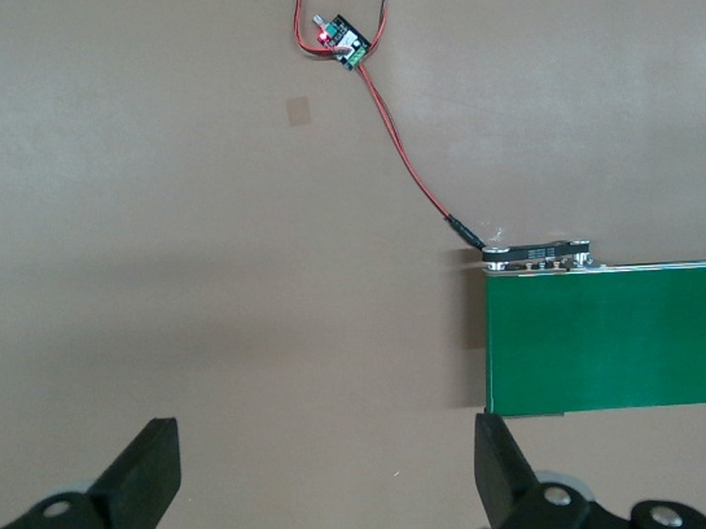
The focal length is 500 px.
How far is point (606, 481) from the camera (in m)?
0.61
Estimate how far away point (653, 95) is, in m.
0.55
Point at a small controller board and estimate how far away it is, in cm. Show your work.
Position in the image: (336, 34)
Edge pixels: (317, 16), (362, 59)
Apparent size = sqrt((362 - 317)^2 + (59 - 16)^2) = 62 px
Real size: about 6.5 cm
Distance = focal length * real size / apparent size = 500 * 6.5 / 62 = 52.4 cm
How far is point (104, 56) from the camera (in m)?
0.53
